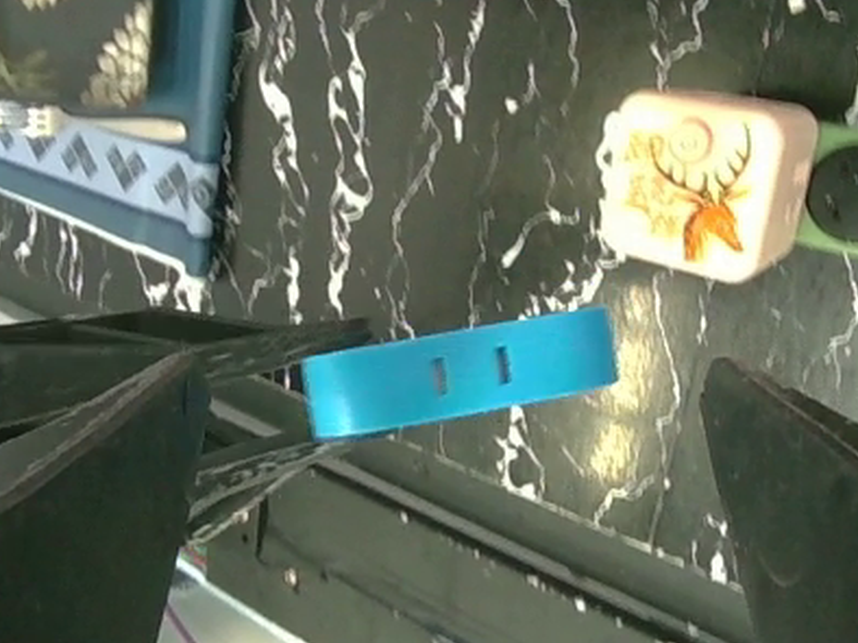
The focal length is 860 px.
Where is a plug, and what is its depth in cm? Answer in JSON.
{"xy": [456, 369], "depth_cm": 16.4}
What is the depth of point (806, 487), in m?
0.105
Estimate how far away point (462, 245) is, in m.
0.443
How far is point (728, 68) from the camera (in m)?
0.357
